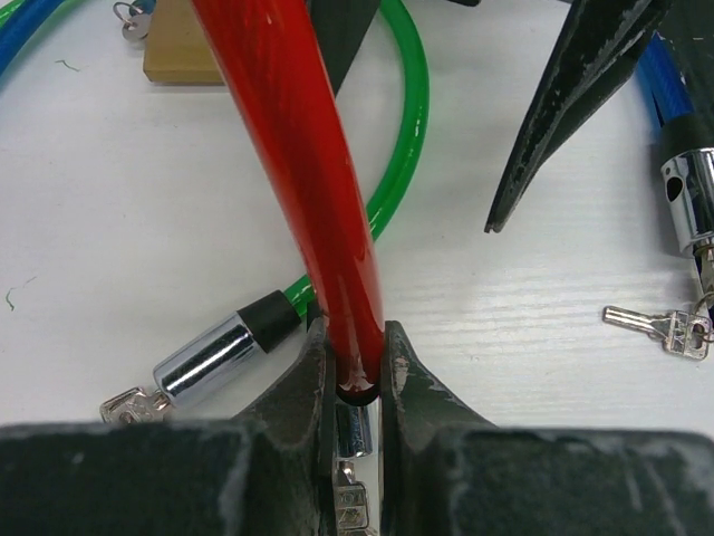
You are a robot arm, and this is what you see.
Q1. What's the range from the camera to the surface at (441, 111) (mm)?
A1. 239 millimetres

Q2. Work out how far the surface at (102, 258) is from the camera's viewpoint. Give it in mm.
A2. 231 millimetres

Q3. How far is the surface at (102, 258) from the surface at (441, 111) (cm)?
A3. 17.9 centimetres

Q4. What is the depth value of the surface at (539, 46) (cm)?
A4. 24.7 centimetres

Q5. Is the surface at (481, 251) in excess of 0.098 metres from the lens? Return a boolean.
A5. True

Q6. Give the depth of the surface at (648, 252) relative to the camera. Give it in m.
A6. 0.204 metres

